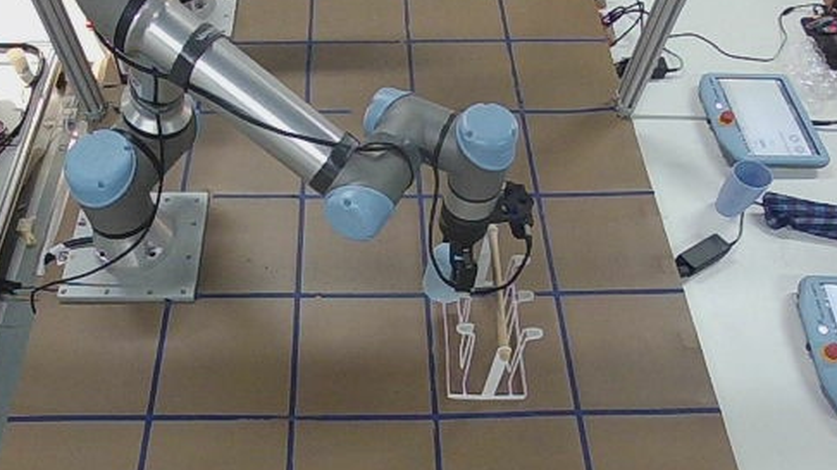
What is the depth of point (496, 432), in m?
1.049
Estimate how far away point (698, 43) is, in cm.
164.8
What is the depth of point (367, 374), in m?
1.107
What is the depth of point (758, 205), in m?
1.349
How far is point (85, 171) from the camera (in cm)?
102.2
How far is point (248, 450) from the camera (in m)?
1.035
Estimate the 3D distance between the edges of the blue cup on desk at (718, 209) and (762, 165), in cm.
12.0
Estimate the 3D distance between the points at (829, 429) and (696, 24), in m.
1.139
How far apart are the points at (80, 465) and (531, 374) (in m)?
0.766
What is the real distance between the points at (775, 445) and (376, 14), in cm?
129.9
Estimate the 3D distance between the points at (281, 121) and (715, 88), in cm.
126.6
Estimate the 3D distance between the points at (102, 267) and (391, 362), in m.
0.565
